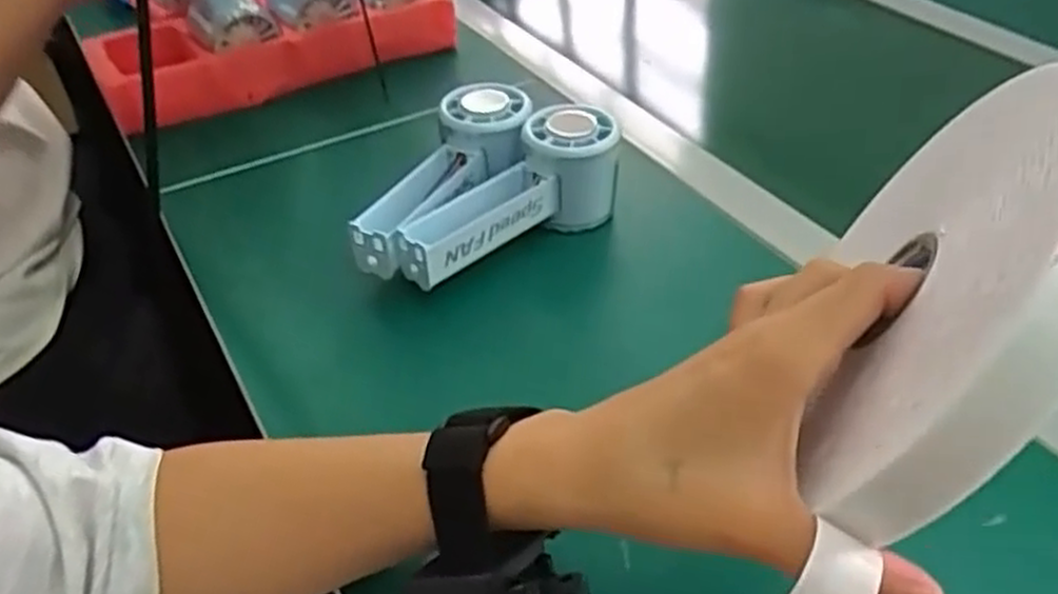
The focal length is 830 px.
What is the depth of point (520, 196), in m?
0.451
